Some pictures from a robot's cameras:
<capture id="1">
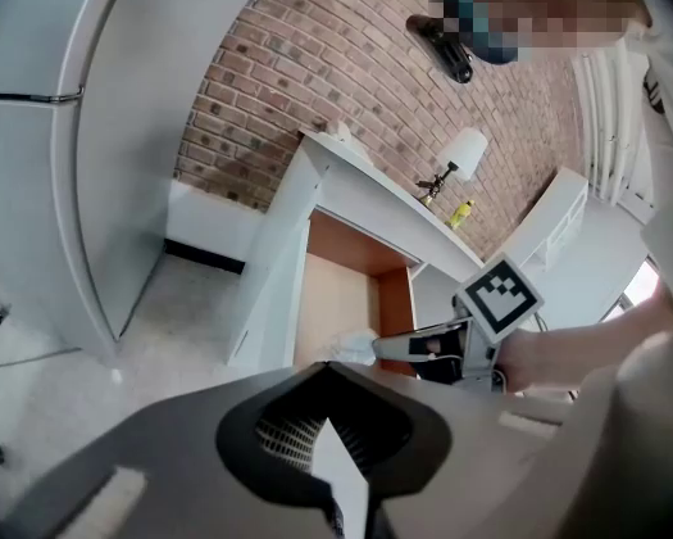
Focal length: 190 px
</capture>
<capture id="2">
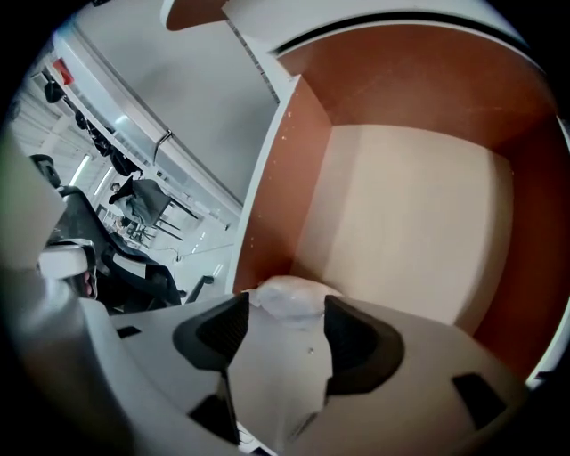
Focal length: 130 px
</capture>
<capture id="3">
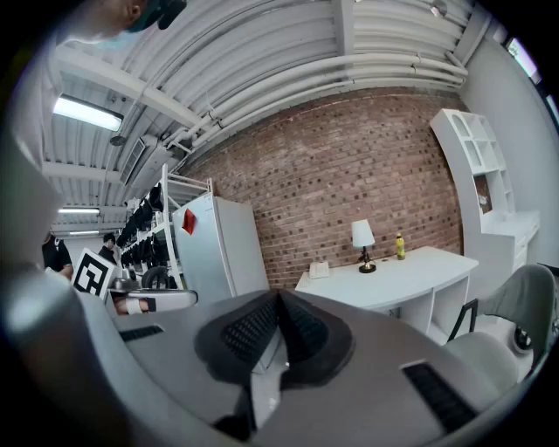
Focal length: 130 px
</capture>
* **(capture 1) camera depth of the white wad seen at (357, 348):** 239 mm
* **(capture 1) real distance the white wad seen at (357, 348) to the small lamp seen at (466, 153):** 776 mm
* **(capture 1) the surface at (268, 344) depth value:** 279 mm
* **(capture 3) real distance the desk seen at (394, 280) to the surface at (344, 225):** 610 mm
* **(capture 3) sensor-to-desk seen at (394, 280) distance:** 623 mm
